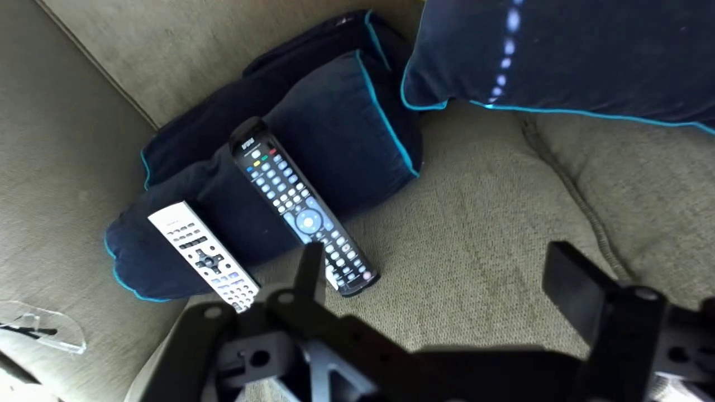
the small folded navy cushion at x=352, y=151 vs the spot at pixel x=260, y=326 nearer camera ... The spot at pixel x=260, y=326
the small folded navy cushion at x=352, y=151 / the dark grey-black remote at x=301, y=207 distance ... 3 inches
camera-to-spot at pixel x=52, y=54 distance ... 24 inches
